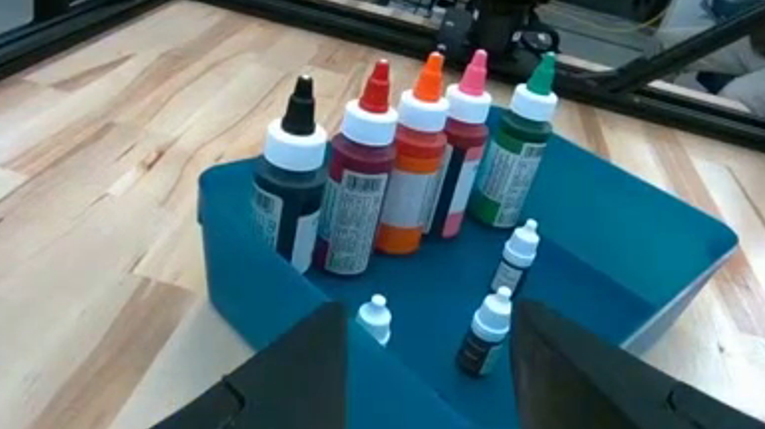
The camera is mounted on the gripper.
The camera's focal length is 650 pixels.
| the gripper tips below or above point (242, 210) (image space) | below |
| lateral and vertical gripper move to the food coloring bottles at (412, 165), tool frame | 1 cm right / 4 cm down |
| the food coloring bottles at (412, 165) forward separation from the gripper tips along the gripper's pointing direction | 25 cm |
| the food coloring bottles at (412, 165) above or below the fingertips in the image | above |
